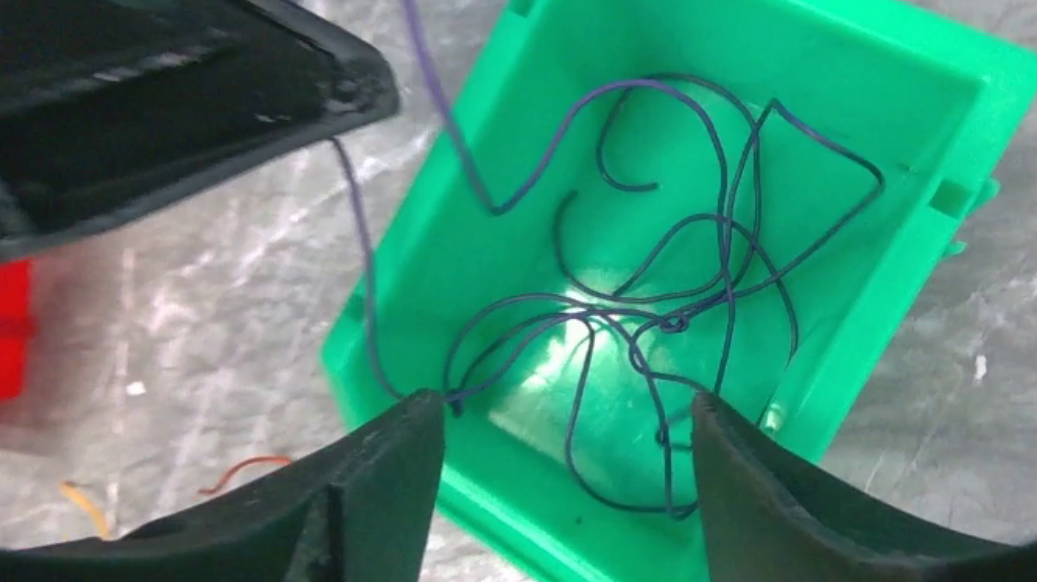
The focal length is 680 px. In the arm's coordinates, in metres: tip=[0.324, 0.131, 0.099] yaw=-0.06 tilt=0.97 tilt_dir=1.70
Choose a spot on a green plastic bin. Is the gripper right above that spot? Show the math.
Green plastic bin: at (905, 84)
Spot straight below the gripper: (642, 392)
Error right in the image ≈ 0.077 m
Error up in the image ≈ 0.074 m
Image right, in the arm's axes = (cos(yaw), sin(yaw)) = (cos(-0.06), sin(-0.06)) = (0.998, -0.060)
Image up, in the arm's axes = (-sin(yaw), cos(yaw)) = (0.060, 0.998)
Move = error right × image right + error up × image up = 0.077 × (0.998, -0.060) + 0.074 × (0.060, 0.998) = (0.081, 0.069) m
New position = tip + move = (0.324, 0.131) + (0.081, 0.069) = (0.405, 0.200) m
Length of the move = √(0.081² + 0.069²) = 0.106 m
Lined up (within 0.02 m)? 0.106 ≥ 0.02, so no
